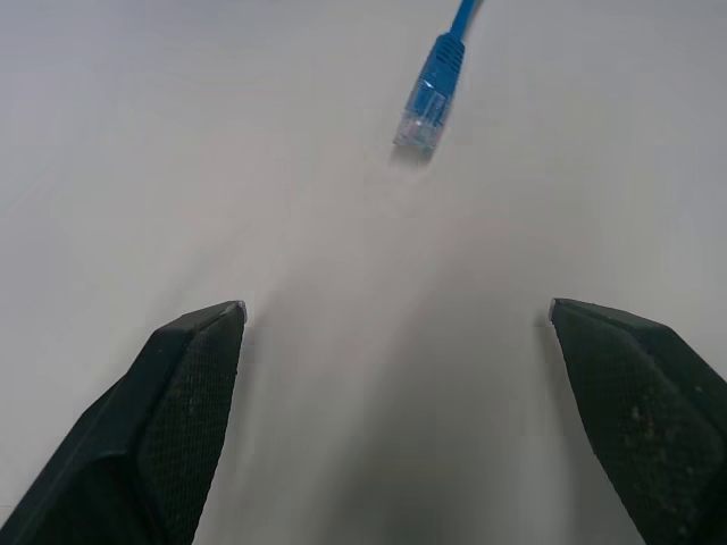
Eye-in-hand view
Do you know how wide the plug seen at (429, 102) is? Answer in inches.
0.5 in.
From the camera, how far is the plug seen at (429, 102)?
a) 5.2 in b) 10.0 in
a)
